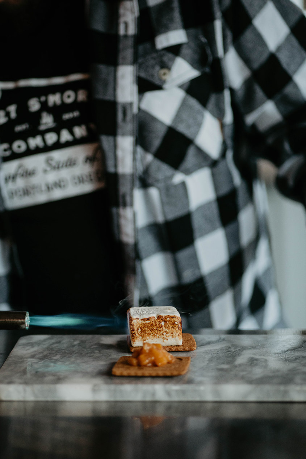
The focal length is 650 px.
[INFO] depth to the toasted marshmallow at pixel (155, 326): 540 mm
[INFO] the caramel dollop at pixel (151, 357) observed depth: 510 mm
[INFO] distance camera to the spot at pixel (193, 44): 750 mm
[INFO] distance the toasted marshmallow at pixel (155, 326) to the graham cracker at pixel (151, 371): 50 mm
[INFO] estimated depth of the graham cracker at pixel (151, 371): 498 mm
[INFO] the spot at pixel (106, 243) distance to camera: 755 mm
[INFO] the spot at pixel (284, 102) range from camera: 759 mm
[INFO] sensor-to-spot at pixel (192, 250) distance: 754 mm
